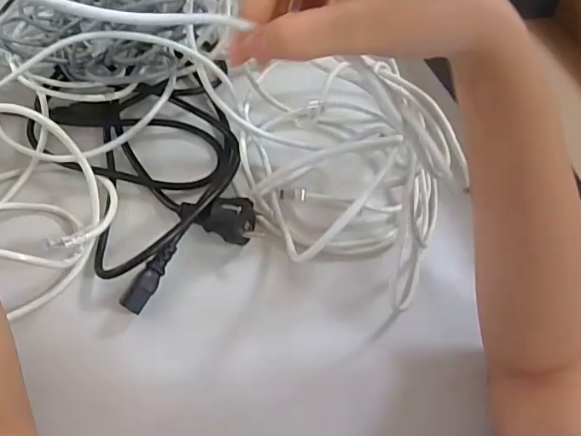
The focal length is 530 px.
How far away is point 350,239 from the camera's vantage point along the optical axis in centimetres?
39.8

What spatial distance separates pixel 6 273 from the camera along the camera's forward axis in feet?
1.16

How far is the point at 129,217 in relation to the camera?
0.39m

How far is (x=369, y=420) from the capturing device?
0.31 meters

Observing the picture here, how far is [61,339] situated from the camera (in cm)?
33.6

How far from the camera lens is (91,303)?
353mm

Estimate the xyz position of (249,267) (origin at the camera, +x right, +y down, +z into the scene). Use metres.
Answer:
(-0.030, 0.035, 0.378)

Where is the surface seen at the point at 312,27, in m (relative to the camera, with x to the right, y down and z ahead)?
(0.012, -0.072, 0.193)

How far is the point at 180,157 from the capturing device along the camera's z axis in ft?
1.38

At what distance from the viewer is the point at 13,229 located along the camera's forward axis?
0.38m

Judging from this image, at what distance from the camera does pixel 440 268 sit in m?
0.39

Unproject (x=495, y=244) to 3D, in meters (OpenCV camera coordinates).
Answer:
(0.116, 0.013, 0.277)
